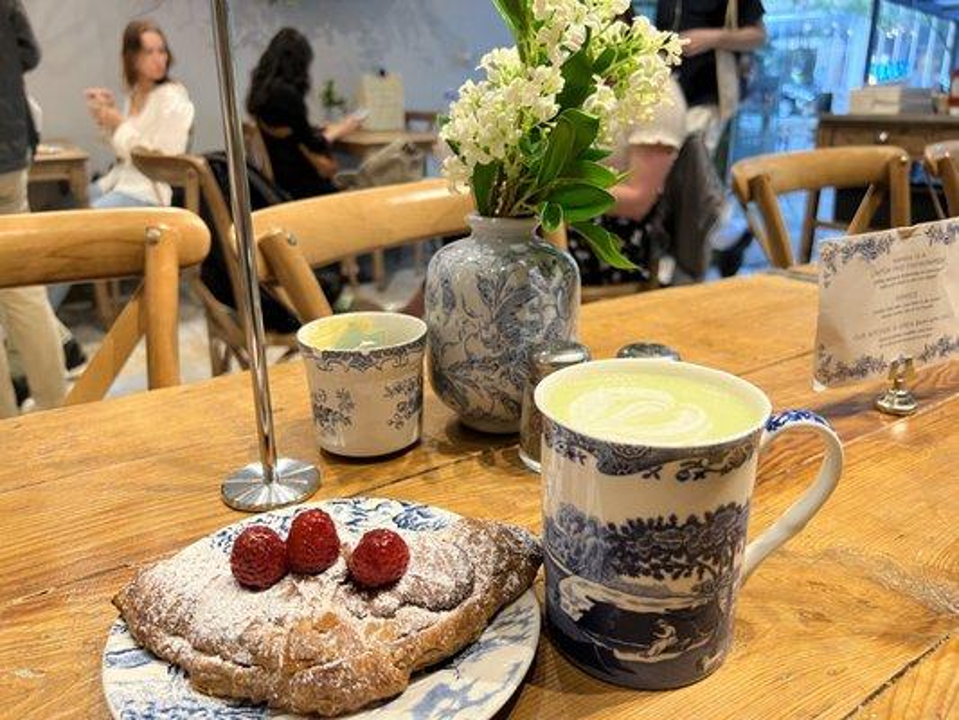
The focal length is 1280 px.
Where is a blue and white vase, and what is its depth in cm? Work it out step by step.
Pixel: (495, 317)
Endpoints: (466, 425), (520, 218)
Apparent size = √((520 - 466)² + (425 - 218)²) = 214 px
True size ≈ 13.9 cm
Depth = focal length · true size / apparent size = 1280 · 13.9 / 214 = 83.1 cm
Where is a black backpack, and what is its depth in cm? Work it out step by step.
Pixel: (218, 263)
Endpoints: (216, 152), (286, 332)
Apparent size = √((286 - 216)² + (332 - 152)²) = 193 px
True size ≈ 31.2 cm
Depth = focal length · true size / apparent size = 1280 · 31.2 / 193 = 206.9 cm
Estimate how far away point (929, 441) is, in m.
0.858
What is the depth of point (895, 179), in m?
1.654
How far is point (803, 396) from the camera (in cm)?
94.2
